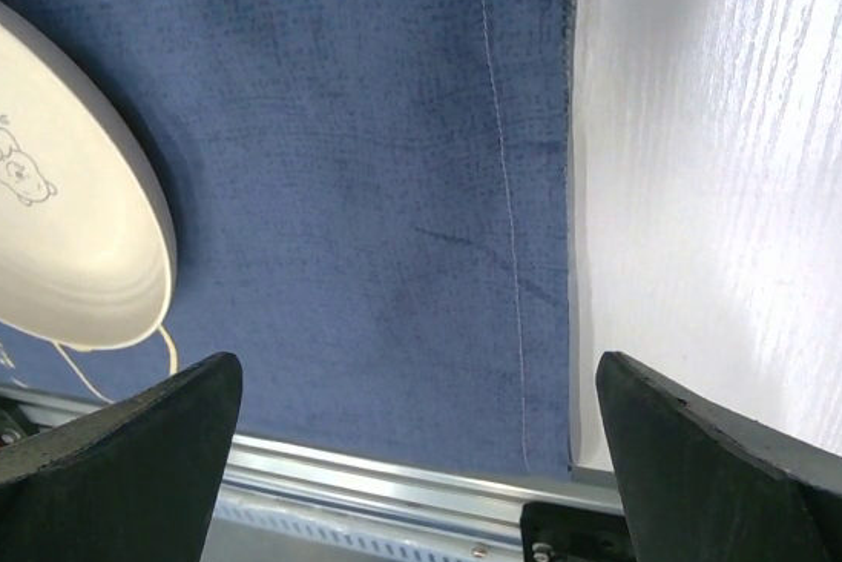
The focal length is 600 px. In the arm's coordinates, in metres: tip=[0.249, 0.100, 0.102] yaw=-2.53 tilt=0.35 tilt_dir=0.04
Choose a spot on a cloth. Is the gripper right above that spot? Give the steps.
Cloth: pixel (335, 79)
Spot straight below the gripper: (491, 188)
Error right in the picture ≈ -0.056 m
Error up in the picture ≈ 0.034 m
Picture right, in the arm's axes = (cos(yaw), sin(yaw)) = (cos(-2.53), sin(-2.53)) = (-0.819, -0.574)
Picture up, in the arm's axes = (-sin(yaw), cos(yaw)) = (0.574, -0.819)
Move = error right * picture right + error up * picture up = -0.056 * (-0.819, -0.574) + 0.034 * (0.574, -0.819) = (0.065, 0.004) m
Goal = tip + move = (0.249, 0.100) + (0.065, 0.004) = (0.314, 0.104) m
Length of the move = sqrt(0.065^2 + 0.004^2) = 0.065 m
Lined up (within 0.02 m)? 0.065 >= 0.02, so no
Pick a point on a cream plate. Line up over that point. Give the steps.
Cream plate: pixel (59, 244)
Spot straight below the gripper: (491, 188)
Error right in the picture ≈ -0.223 m
Error up in the picture ≈ -0.074 m
Picture right, in the arm's axes = (cos(yaw), sin(yaw)) = (cos(-2.53), sin(-2.53)) = (-0.819, -0.574)
Picture up, in the arm's axes = (-sin(yaw), cos(yaw)) = (0.574, -0.819)
Move = error right * picture right + error up * picture up = -0.223 * (-0.819, -0.574) + (-0.074) * (0.574, -0.819) = (0.140, 0.189) m
Goal = tip + move = (0.249, 0.100) + (0.140, 0.189) = (0.389, 0.289) m
Length of the move = sqrt(0.140^2 + 0.189^2) = 0.235 m
Lined up to begin with (within 0.02 m)? 0.235 >= 0.02, so no
